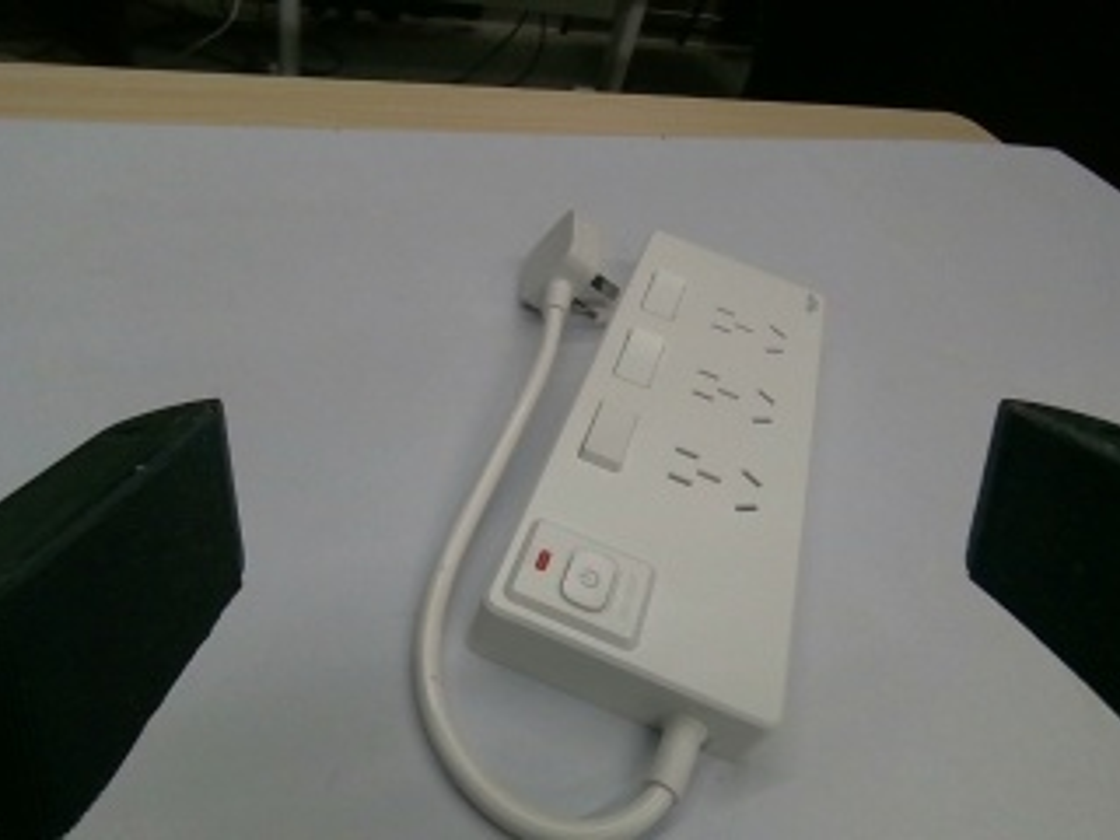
> Suppose a leash fixed at the camera lets a toy go as far as the white plug @ (x=568, y=271) at most. Could the toy get to the square push-button switch @ (x=582, y=579)? Return JSON.
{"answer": "yes"}
> With y measured upward from the image's bottom edge, is the y of the white plug @ (x=568, y=271) less than the y of the square push-button switch @ (x=582, y=579)? Return JSON.
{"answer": "no"}
